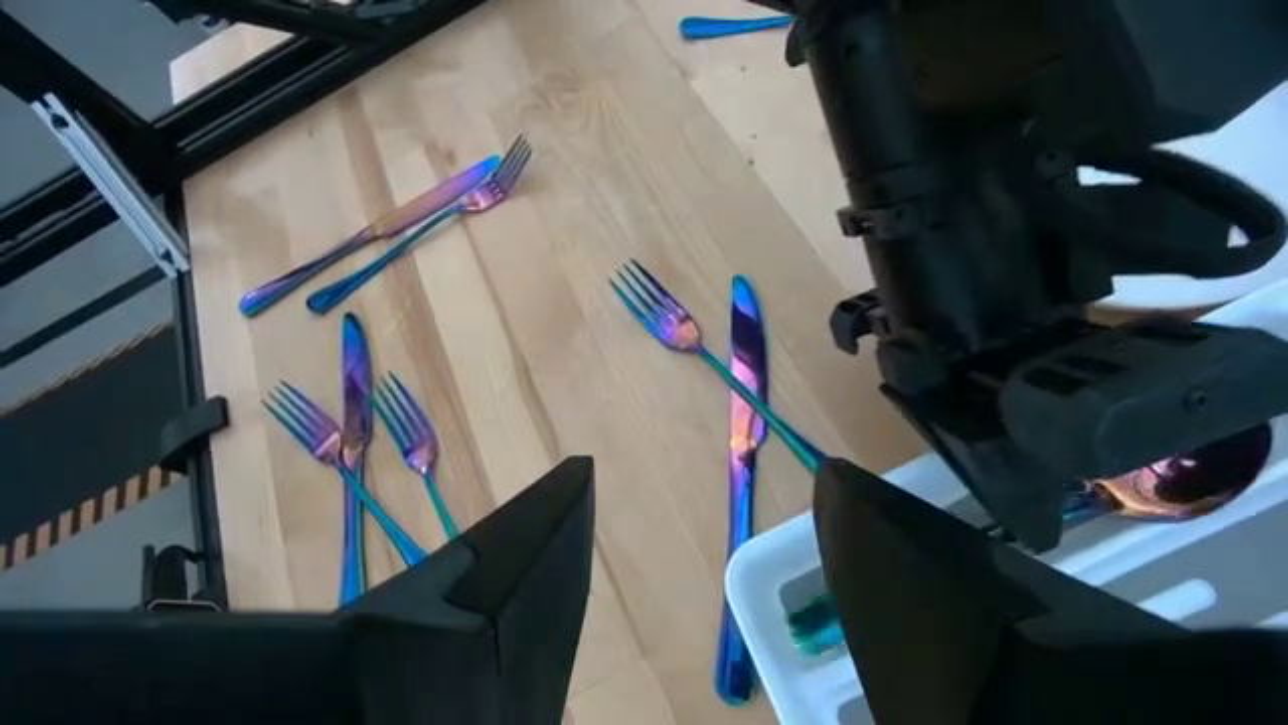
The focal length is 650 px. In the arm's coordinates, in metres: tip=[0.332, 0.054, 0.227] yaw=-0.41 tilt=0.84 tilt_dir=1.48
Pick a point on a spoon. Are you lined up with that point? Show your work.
Spoon: pixel (1166, 484)
Spot straight below the gripper: (831, 601)
Error right in the picture: about 0.143 m
Error up in the picture: about 0.040 m
Picture right, in the arm's axes = (cos(yaw), sin(yaw)) = (cos(-0.41), sin(-0.41)) = (0.917, -0.399)
Picture up, in the arm's axes = (-sin(yaw), cos(yaw)) = (0.399, 0.917)
Move = error right * picture right + error up * picture up = 0.143 * (0.917, -0.399) + 0.040 * (0.399, 0.917) = (0.147, -0.020) m
Goal = tip + move = (0.332, 0.054) + (0.147, -0.020) = (0.479, 0.034) m
Distance to move = sqrt(0.147^2 + (-0.020)^2) = 0.148 m
Lined up (within 0.02 m)? 0.148 >= 0.02, so no
